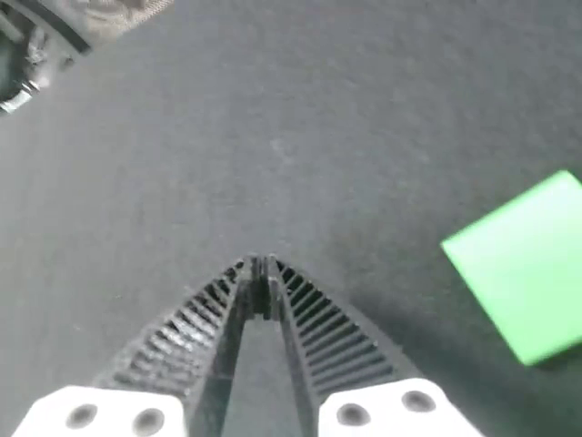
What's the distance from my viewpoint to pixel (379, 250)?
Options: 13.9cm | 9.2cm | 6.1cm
13.9cm
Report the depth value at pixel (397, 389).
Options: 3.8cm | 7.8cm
7.8cm
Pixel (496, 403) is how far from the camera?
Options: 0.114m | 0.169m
0.114m
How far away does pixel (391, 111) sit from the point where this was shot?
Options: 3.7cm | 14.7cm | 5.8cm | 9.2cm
14.7cm
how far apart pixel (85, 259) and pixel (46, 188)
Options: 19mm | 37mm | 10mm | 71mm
71mm
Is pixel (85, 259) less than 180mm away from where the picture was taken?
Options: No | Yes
No
